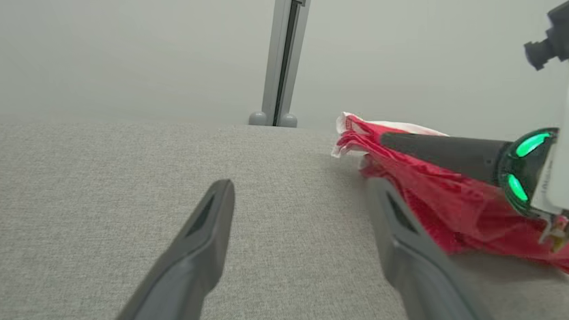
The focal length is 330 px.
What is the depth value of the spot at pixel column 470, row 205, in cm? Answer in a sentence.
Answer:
In this image, the depth of the spot at pixel column 470, row 205 is roughly 21.9 centimeters.
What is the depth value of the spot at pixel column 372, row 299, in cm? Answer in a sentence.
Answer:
In this image, the depth of the spot at pixel column 372, row 299 is roughly 21.0 centimeters.
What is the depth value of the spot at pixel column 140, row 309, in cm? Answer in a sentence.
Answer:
In this image, the depth of the spot at pixel column 140, row 309 is roughly 6.2 centimeters.
